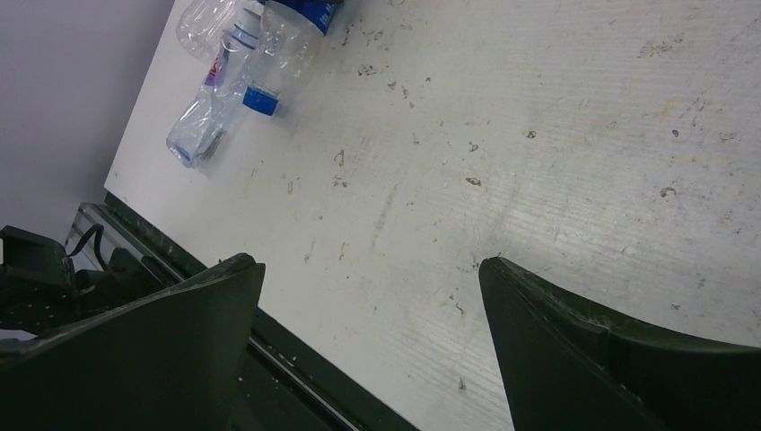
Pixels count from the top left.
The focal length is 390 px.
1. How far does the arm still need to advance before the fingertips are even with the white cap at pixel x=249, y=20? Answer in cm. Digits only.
32.0
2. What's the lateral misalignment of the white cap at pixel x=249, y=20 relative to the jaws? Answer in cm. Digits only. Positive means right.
-12.5
